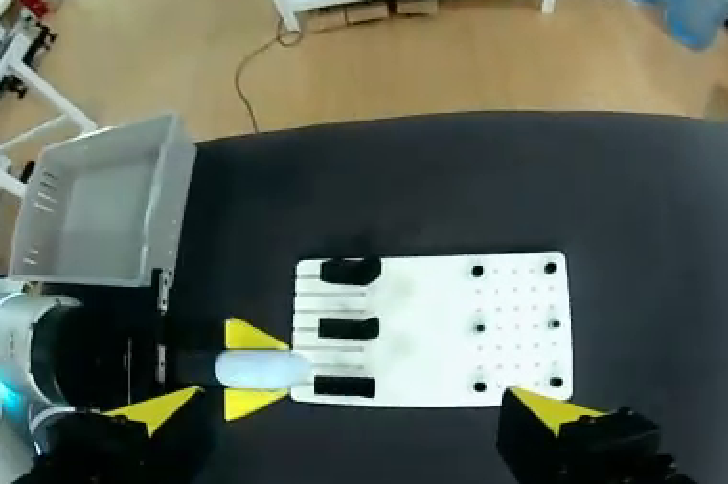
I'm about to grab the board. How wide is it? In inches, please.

6.1 inches.

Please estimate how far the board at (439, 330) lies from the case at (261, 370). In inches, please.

9.2 inches.

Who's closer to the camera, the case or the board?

The case.

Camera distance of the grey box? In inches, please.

22.3 inches.

